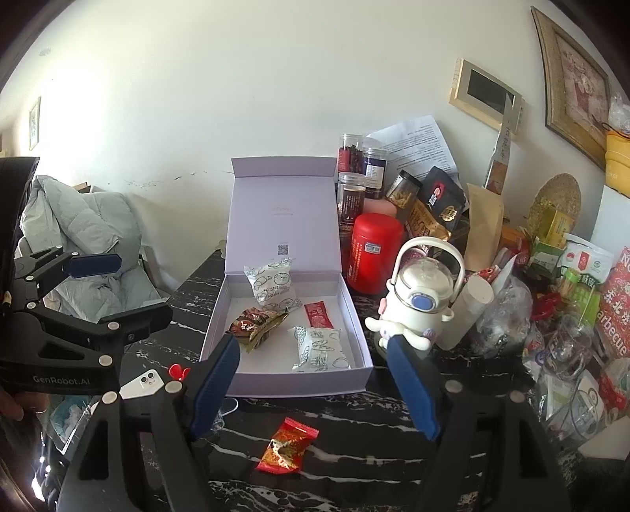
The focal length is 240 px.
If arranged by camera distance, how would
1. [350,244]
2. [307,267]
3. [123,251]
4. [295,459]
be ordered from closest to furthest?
[295,459] → [307,267] → [350,244] → [123,251]

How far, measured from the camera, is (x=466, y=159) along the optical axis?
50.2cm

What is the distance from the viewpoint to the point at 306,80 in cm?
47.5

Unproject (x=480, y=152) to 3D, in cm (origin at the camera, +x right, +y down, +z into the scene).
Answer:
(45.5, -32.6, 48.1)

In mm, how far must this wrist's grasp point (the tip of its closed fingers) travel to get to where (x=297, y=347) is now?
261

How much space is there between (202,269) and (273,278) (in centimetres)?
25.6

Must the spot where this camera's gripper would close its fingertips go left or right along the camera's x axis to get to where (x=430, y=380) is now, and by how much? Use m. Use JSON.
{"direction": "right", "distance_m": 0.042}

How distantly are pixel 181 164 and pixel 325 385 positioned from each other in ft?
2.476

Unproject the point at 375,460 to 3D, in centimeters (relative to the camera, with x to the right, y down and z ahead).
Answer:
(7.6, 22.9, 22.2)

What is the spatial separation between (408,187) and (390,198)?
0.052 m

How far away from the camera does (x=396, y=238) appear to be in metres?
0.439

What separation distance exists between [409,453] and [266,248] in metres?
0.421

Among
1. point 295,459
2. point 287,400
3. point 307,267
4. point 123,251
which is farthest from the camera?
point 123,251

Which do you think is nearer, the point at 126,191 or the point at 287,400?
the point at 287,400

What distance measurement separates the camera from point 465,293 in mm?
315

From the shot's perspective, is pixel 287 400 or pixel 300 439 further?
pixel 287 400

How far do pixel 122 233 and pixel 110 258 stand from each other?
74.3 cm

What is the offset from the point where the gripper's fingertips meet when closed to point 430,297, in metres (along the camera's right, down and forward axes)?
(0.139, -0.007, 0.134)

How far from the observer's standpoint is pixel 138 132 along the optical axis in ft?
1.929

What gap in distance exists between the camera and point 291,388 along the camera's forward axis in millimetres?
290

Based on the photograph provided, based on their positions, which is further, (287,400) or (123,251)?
(123,251)

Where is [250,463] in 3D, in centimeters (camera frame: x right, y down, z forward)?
(-7.4, 22.5, 21.3)

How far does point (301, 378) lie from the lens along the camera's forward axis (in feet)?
0.910

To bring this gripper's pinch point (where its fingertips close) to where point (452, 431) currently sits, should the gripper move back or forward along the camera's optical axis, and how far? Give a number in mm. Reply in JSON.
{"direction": "back", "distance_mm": 79}

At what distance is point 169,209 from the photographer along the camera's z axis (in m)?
0.739

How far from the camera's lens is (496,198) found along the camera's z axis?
40.9cm

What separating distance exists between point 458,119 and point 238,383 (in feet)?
2.430
